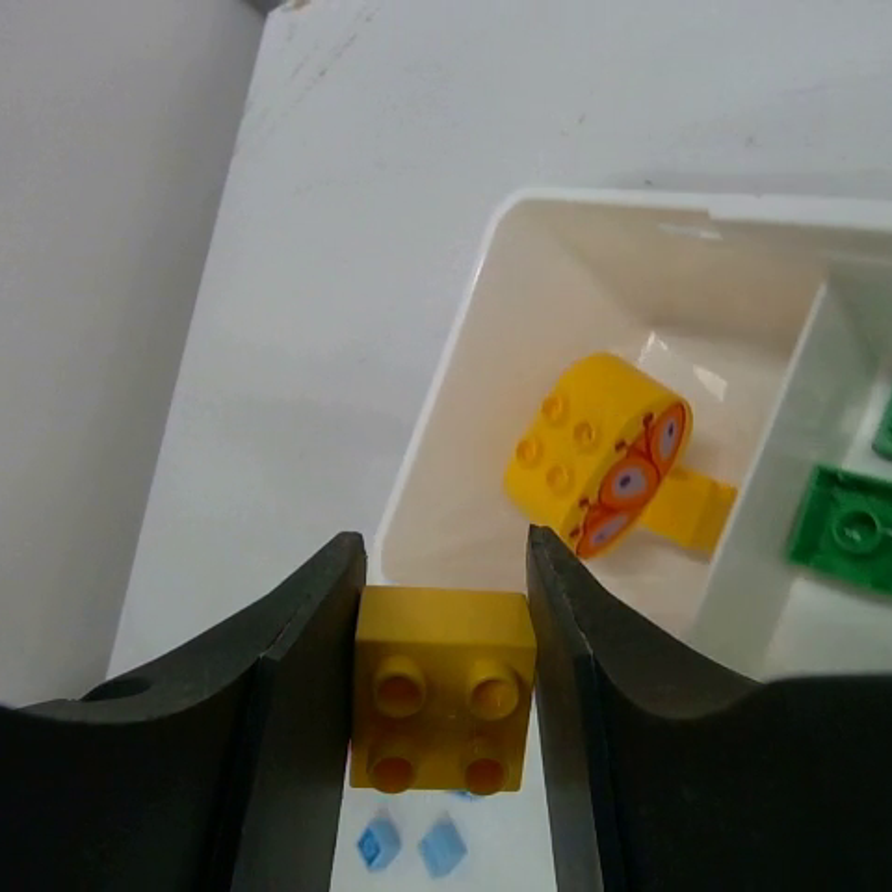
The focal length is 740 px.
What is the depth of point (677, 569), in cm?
27.1
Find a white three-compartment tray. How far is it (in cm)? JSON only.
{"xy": [777, 307], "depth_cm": 23.2}
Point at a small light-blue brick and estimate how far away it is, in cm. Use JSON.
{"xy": [381, 837], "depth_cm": 34.3}
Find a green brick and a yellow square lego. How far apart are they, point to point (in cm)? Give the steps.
Green brick: pixel (865, 528), depth ≈ 21.0 cm
Yellow square lego: pixel (443, 655), depth ≈ 11.9 cm
Gap in the image plane ≈ 11.8 cm
Depth gap = 21.0 - 11.9 = 9.1 cm
Straight-line distance = sqrt(gap in the image plane^2 + depth gap^2) = sqrt(11.8^2 + 9.1^2) = 14.9 cm
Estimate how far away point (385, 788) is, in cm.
12.6
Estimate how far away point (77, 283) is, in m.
0.616
